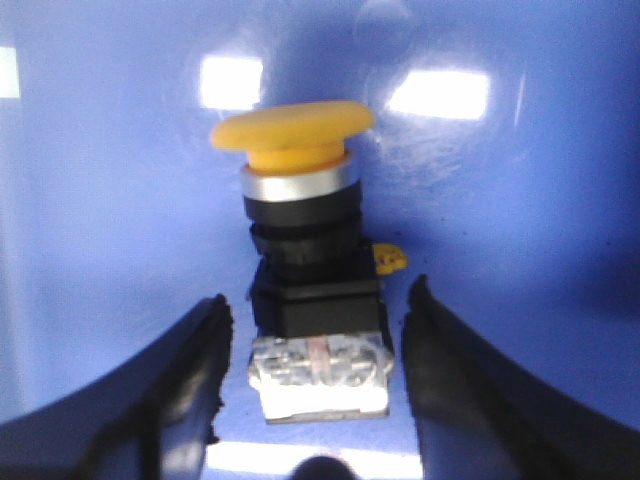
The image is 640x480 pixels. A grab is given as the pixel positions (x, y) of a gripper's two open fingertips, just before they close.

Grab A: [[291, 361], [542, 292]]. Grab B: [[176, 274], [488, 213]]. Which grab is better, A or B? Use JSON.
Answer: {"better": "B", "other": "finger_hits_object"}

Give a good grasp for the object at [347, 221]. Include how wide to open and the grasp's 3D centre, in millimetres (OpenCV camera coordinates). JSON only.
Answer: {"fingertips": [[216, 262], [448, 235]], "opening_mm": 65, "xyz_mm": [2, 9, 136]}

